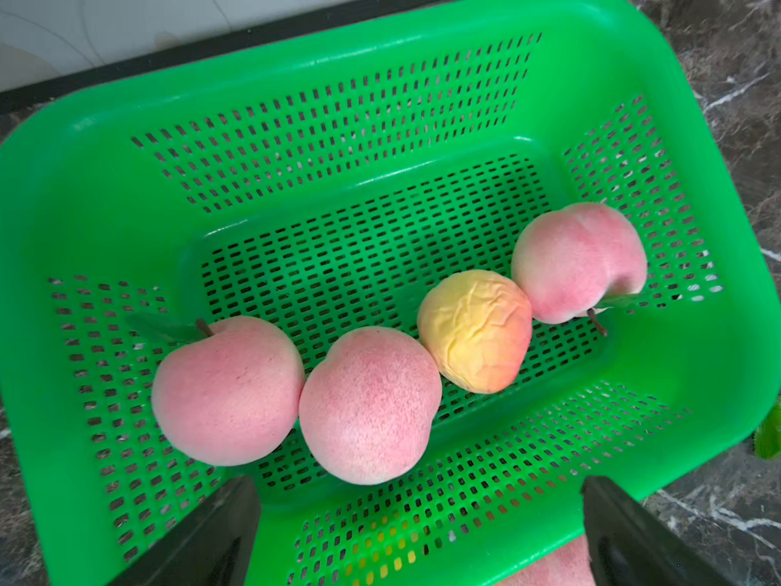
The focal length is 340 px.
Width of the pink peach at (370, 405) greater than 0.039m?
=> yes
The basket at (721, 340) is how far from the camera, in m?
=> 0.209m
